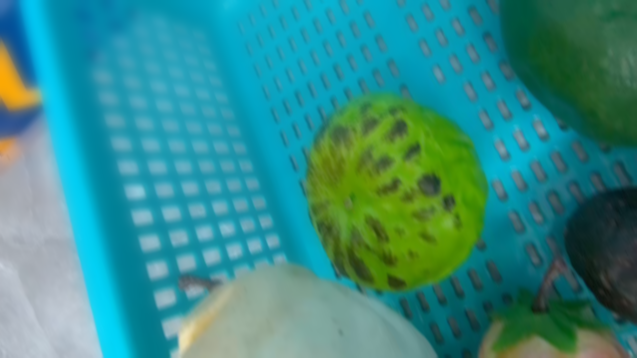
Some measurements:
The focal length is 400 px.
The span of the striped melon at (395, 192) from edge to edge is 7 centimeters.
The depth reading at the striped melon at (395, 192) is 13 centimeters.
